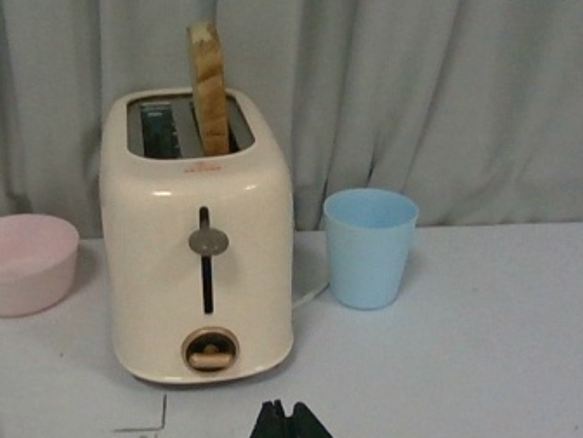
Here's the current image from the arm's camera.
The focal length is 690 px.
Input: Under 60 cm from the camera, the spot at pixel <188, 369>? (Y/N)
Output: Y.
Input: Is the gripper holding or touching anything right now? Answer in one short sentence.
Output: No, the gripper doesn't appear to be holding or touching anything.
Input: How far away does the toaster @ <200, 237> sit from the point where this was shot?
Output: The toaster @ <200, 237> sits about 40.8 cm away.
Input: Report the depth value at the sky-blue cup @ <370, 247>.
Output: 53.6 cm, roughly.
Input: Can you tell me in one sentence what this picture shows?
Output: A cream-colored toaster with a slice of bread sticking out of it stands on a white table between a pink bowl and a light blue cup, with a grey curtain behind.
Input: Checking: how far is the spot at pixel <266, 318> from my camera right now?
Output: Looks like 45.5 cm.
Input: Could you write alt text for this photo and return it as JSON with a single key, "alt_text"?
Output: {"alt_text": "Cream toaster with a slice of bread in one slot, beside a pink bowl and a light blue cup on a white table in front of a grey curtain"}
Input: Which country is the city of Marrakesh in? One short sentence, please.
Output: Marrakesh is in Morocco.
